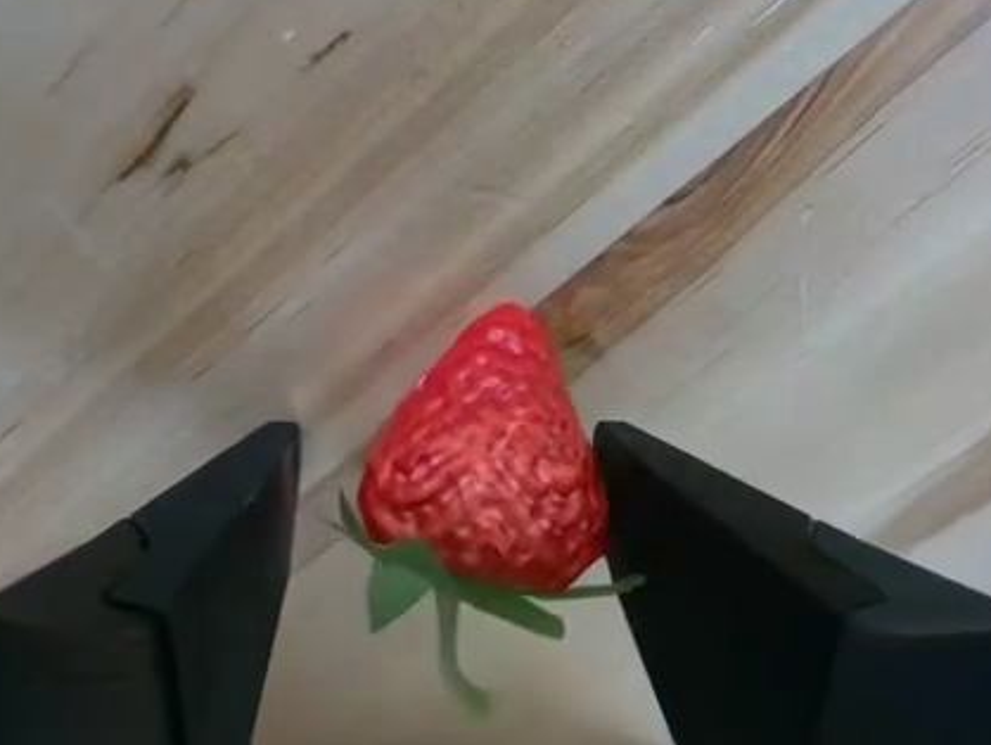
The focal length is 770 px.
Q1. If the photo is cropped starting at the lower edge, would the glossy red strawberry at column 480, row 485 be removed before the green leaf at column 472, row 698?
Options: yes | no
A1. no

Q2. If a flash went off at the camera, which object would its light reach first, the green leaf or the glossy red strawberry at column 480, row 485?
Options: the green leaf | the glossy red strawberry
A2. the glossy red strawberry

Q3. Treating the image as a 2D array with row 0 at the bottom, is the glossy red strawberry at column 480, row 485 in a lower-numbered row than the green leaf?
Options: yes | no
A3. no

